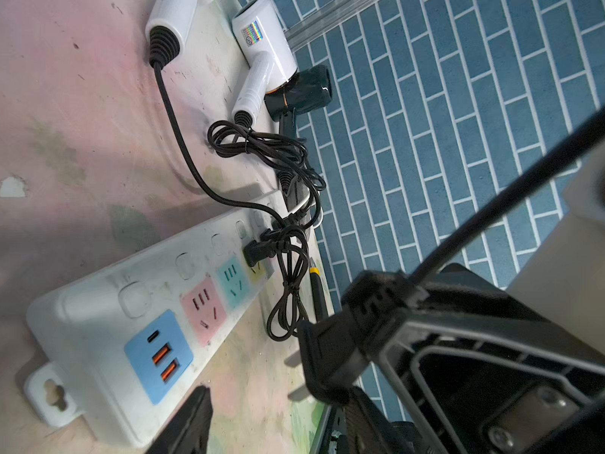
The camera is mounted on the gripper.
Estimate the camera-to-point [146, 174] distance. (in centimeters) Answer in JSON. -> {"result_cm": 18.0}
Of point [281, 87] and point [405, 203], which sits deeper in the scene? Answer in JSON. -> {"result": "point [405, 203]"}
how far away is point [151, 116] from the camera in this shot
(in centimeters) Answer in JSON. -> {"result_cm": 19.9}
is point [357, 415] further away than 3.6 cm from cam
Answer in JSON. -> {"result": true}
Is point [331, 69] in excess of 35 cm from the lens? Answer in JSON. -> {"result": true}
